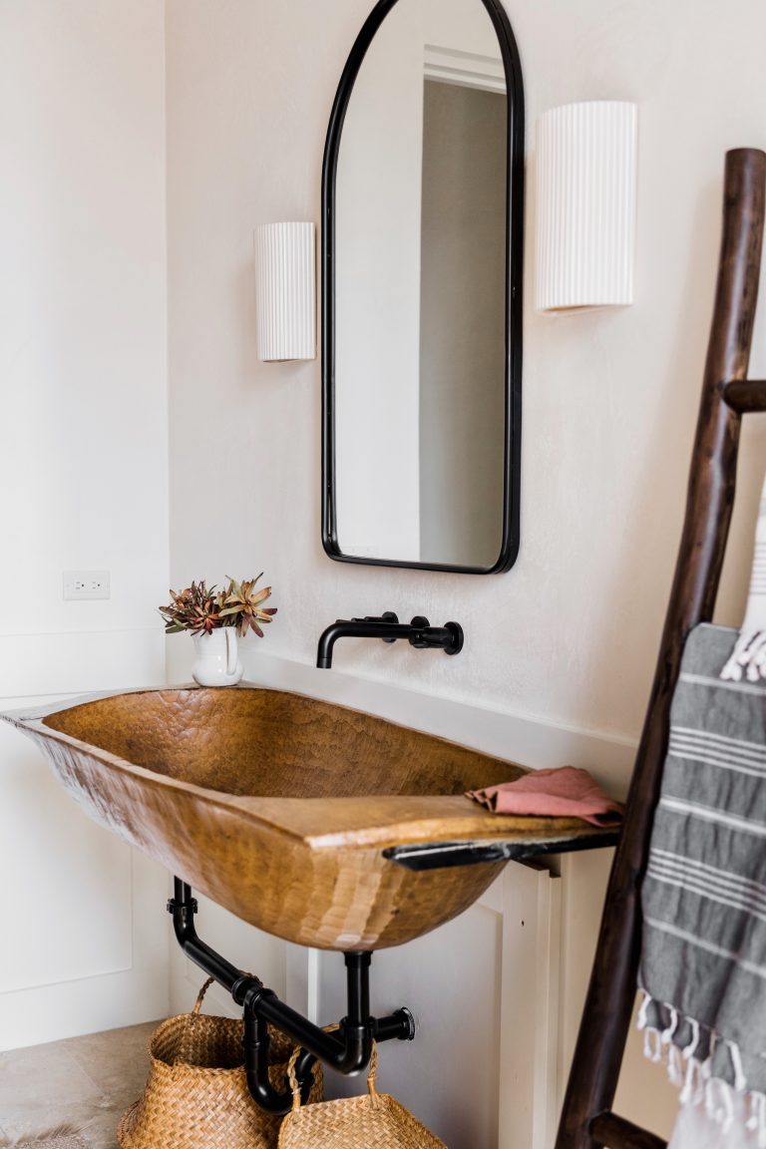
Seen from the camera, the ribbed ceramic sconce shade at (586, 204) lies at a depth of 2.245 metres.
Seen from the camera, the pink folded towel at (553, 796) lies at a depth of 2.141 metres.
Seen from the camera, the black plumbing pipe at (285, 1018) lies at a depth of 2.570 metres.
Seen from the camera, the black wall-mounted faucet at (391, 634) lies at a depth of 2.657 metres.
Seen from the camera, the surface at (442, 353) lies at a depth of 2.636 metres.
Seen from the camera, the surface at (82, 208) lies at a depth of 3.622 metres.
